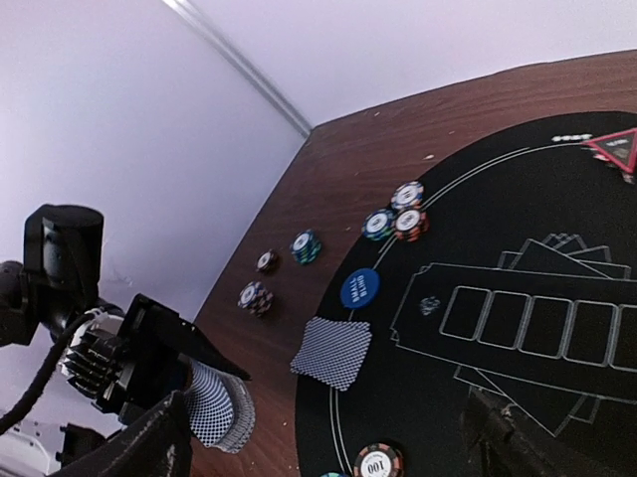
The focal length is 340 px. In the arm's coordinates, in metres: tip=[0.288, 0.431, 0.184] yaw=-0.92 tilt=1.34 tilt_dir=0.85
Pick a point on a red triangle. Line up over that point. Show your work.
Red triangle: pixel (607, 146)
Going straight down, the gripper lands at: (484, 458)
Error right in the image ≈ 0.209 m
Error up in the image ≈ 0.192 m
Image right, in the arm's axes = (cos(yaw), sin(yaw)) = (cos(-0.92), sin(-0.92)) = (0.606, -0.796)
Image up, in the arm's axes = (-sin(yaw), cos(yaw)) = (0.796, 0.606)
Move = error right · image right + error up · image up = 0.209 · (0.606, -0.796) + 0.192 · (0.796, 0.606) = (0.279, -0.050) m
New position = tip + move = (0.288, 0.431) + (0.279, -0.050) = (0.567, 0.381) m
Length of the move = √(0.279² + (-0.050)²) = 0.283 m
Lined up before the move (within 0.02 m)? 0.283 ≥ 0.02, so no
